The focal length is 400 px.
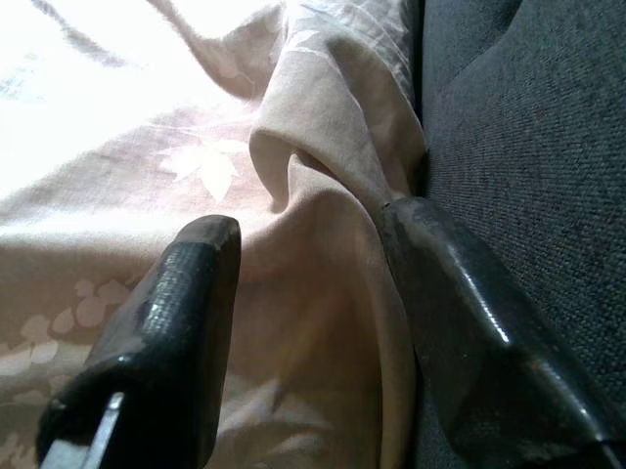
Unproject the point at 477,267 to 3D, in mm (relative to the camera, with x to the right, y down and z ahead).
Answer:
(29, 6, 68)

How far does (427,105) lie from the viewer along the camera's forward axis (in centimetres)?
24.2

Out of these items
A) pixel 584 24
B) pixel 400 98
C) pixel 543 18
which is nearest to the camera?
pixel 584 24

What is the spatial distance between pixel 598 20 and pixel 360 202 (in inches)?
3.08

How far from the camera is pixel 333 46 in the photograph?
164 mm

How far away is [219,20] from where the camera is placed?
23.7cm

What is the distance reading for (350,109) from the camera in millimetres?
152

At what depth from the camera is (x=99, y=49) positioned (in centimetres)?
25.4

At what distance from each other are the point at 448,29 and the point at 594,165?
0.191 m

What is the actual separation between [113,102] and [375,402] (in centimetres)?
20.7

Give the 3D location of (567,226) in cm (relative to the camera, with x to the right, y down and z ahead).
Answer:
(5.7, -0.1, 8.6)

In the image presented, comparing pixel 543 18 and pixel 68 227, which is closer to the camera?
pixel 543 18

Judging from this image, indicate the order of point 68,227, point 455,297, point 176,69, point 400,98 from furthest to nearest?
point 176,69
point 400,98
point 68,227
point 455,297

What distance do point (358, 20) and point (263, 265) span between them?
210 mm

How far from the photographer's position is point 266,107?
156 mm

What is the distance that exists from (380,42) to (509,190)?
188mm

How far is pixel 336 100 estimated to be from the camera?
0.498 feet

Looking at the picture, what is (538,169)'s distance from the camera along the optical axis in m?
0.103

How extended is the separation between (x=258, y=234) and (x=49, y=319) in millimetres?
88

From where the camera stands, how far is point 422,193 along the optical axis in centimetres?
19.4

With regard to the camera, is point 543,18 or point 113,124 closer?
point 543,18

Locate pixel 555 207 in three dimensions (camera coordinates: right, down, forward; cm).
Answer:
(5.7, -0.5, 9.2)
